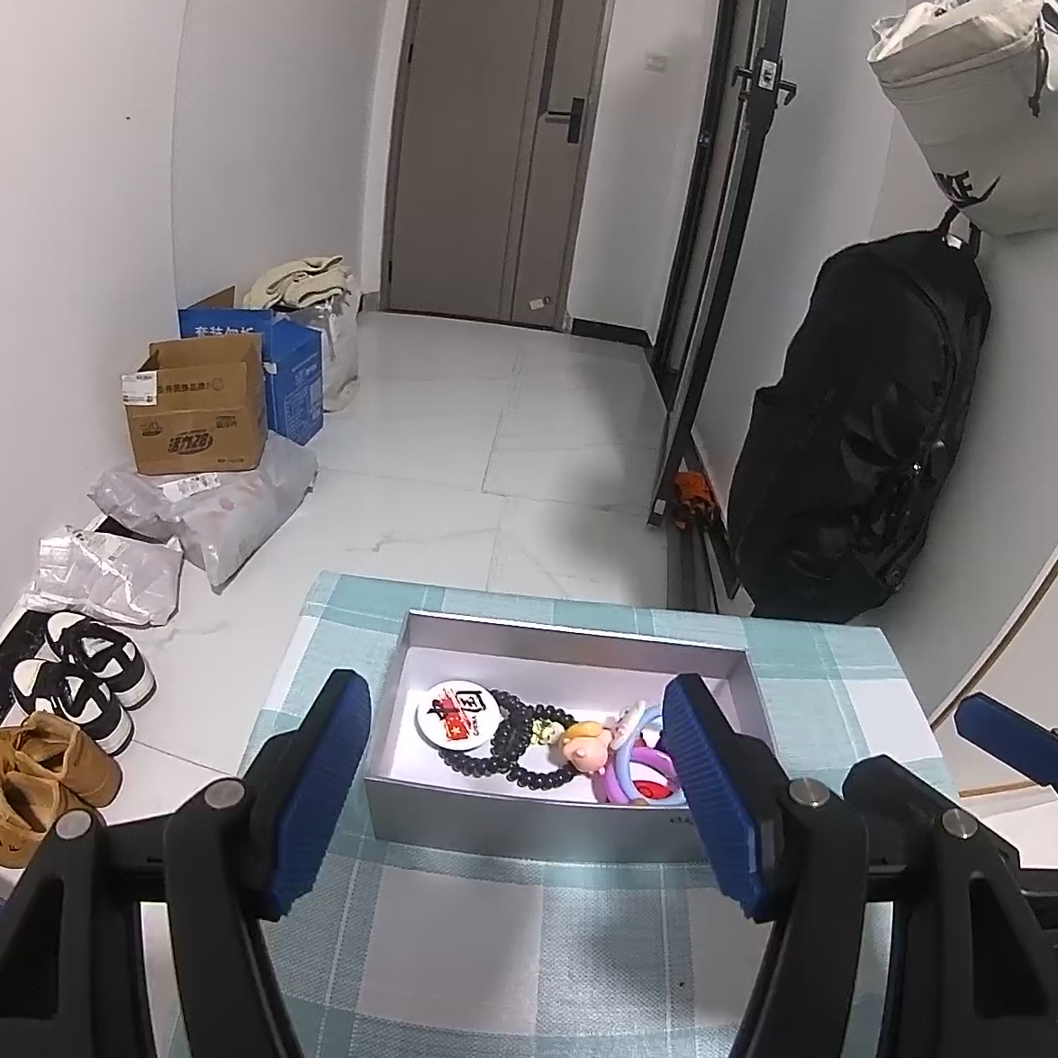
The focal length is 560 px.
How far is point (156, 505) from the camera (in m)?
0.869
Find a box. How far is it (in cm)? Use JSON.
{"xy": [196, 398], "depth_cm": 85.8}
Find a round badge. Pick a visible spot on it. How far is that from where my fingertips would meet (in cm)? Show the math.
Where the fingertips would meet: at (512, 692), depth ≈ 13.1 cm
Round badge: at (456, 715), depth ≈ 27.3 cm
Forward = object depth - fingertip depth = 27.3 - 13.1 = 14.2 cm
Right of the fingertips ≈ -2.8 cm
Down from the fingertips ≈ 5.1 cm
Straight-line distance = sqrt(forward^2 + right^2 + down^2) = sqrt(14.2^2 + (-2.8)^2 + 5.1^2) = 15.3 cm
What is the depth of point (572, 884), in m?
0.222
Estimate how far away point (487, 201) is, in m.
2.035
